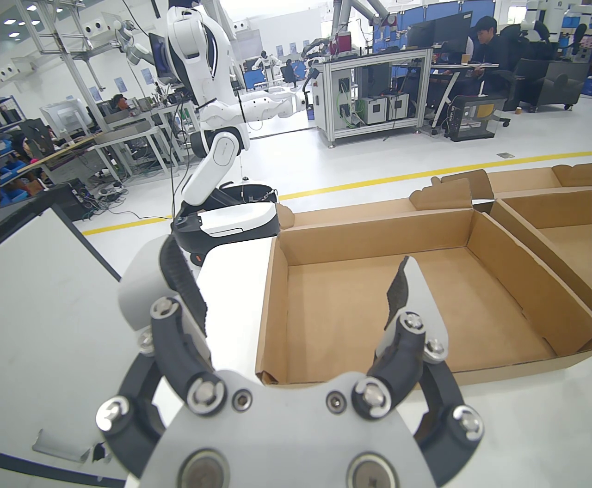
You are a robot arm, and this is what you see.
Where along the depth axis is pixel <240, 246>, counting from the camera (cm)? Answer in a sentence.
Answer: From where the picture was taken, pixel <240, 246> is about 46.8 cm away.
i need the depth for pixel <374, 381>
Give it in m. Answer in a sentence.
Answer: From where the picture was taken, pixel <374, 381> is about 0.059 m away.
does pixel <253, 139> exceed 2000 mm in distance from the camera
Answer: Yes.
